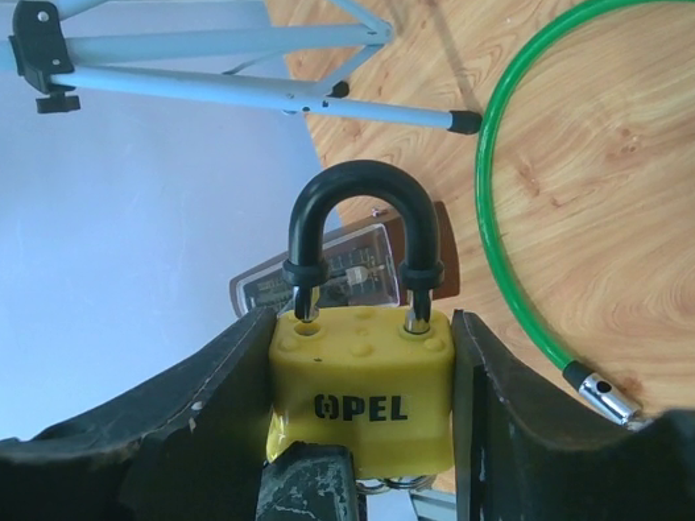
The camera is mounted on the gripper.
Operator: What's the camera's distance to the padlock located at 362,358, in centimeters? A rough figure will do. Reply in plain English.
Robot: Relative to the camera, the padlock located at 362,358 sits at a depth of 13 centimeters.
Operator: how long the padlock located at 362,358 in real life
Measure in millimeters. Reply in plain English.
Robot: Physically, the padlock located at 362,358 is about 74 millimeters in length.
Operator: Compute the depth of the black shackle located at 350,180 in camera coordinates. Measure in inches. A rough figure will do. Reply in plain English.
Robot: Seen from the camera, the black shackle located at 350,180 lies at a depth of 5 inches.
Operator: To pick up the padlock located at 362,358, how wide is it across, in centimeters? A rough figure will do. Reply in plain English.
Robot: To grasp the padlock located at 362,358, the gripper must open about 4 centimeters.
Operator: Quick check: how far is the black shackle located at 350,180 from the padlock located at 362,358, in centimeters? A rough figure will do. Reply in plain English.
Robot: The padlock located at 362,358 lies at a distance from the black shackle located at 350,180 of about 4 centimeters.
